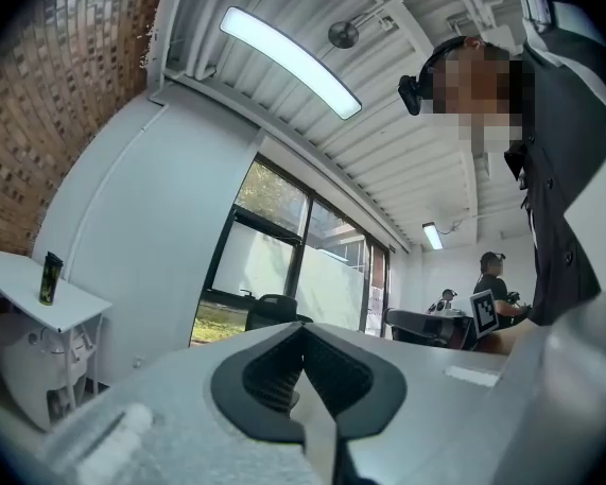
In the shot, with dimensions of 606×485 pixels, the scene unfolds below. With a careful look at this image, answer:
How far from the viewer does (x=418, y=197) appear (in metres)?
2.268

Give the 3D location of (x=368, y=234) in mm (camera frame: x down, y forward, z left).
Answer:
(-173, 3089, -1321)

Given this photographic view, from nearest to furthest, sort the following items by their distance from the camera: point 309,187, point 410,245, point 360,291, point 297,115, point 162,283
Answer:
point 162,283 < point 297,115 < point 309,187 < point 360,291 < point 410,245

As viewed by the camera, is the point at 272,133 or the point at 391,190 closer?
the point at 272,133

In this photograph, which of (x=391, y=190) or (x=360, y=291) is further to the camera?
(x=360, y=291)

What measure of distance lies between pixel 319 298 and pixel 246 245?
1.185m

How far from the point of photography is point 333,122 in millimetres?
1537

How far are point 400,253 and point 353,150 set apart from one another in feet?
8.203

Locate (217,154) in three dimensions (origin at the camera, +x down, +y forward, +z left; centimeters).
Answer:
(-77.1, 119.2, 74.3)

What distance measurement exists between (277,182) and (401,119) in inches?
63.34

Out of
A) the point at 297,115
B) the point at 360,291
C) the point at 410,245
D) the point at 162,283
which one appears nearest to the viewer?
the point at 162,283

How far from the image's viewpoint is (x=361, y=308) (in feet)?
8.602

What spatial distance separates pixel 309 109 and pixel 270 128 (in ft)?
1.554

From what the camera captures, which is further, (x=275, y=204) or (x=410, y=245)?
(x=410, y=245)

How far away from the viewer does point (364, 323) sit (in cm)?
257.7

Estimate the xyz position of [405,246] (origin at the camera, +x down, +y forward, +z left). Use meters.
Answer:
(0.091, 3.262, -2.317)

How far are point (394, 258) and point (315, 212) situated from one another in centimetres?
226.8

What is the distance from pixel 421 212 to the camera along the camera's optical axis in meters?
2.562

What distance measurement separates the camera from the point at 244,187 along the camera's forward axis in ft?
5.390

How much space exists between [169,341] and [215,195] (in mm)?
1110

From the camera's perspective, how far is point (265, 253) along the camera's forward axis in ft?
5.581

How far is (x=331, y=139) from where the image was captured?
68.66 inches

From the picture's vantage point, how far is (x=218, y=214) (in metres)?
1.137
